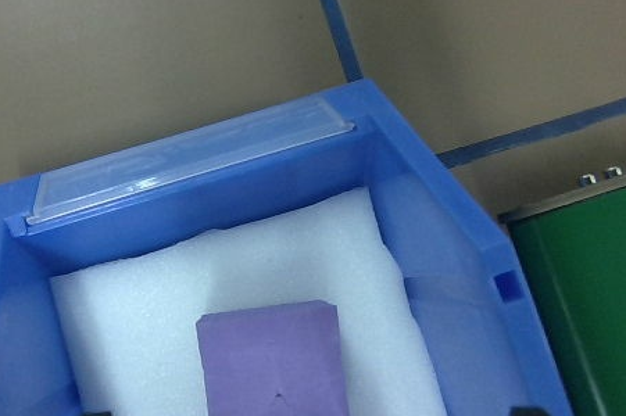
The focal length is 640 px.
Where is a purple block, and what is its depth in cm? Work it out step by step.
Pixel: (272, 359)
Edges: (207, 393), (343, 377)
Size in pixels = sqrt((343 - 207)^2 + (393 - 377)^2) = 137 px
Actual size: about 5.5 cm
Depth = focal length * actual size / size in pixels = 640 * 5.5 / 137 = 25.7 cm
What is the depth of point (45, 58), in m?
0.373
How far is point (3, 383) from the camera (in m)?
0.236
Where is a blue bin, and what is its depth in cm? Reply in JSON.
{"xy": [133, 201], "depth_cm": 29.3}
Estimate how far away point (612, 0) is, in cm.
38.8
